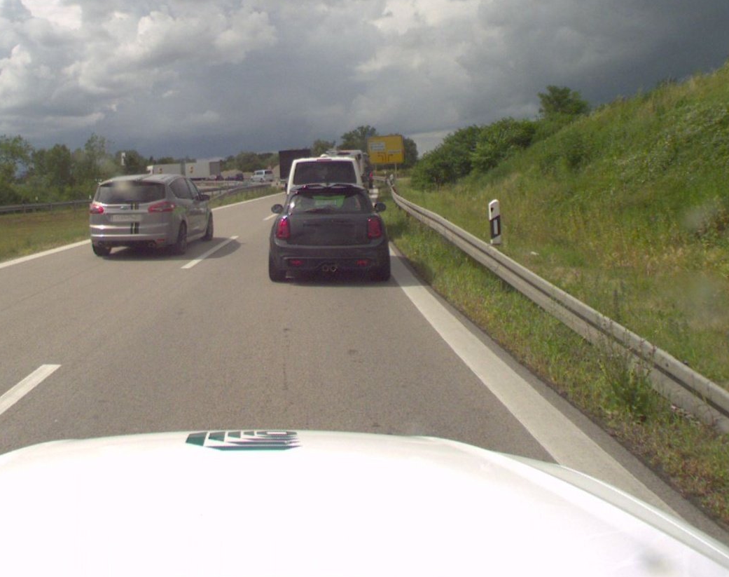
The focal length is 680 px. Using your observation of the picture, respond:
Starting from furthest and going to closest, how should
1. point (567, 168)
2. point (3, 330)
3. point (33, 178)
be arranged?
point (33, 178)
point (567, 168)
point (3, 330)

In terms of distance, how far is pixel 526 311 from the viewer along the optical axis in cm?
735

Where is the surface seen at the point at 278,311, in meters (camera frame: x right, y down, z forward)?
(-1.01, 0.26, 7.68)

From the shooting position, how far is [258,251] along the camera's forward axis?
1386 centimetres

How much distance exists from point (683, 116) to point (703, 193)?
8.35m

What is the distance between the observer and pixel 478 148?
5295 centimetres

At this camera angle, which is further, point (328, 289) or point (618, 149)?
point (618, 149)

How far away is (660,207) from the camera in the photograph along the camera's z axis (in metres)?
16.3

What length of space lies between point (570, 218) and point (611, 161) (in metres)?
2.40

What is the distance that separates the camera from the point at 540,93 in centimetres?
6566

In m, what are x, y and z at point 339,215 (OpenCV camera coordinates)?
(-0.41, -0.99, 9.54)

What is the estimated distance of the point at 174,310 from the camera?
778cm

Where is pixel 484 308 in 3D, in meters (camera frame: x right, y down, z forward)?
(1.20, 0.17, 7.78)

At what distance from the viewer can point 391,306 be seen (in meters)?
8.16

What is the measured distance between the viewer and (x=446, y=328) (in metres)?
7.07

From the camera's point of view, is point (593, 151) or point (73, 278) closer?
point (73, 278)

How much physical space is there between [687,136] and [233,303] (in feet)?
50.8

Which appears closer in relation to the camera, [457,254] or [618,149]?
[457,254]

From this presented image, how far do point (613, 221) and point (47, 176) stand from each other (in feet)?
233

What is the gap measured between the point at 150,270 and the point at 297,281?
292 cm

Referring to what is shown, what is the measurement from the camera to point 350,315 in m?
7.60

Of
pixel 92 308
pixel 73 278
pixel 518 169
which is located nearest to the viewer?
pixel 92 308

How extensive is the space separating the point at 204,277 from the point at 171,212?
2.75 metres
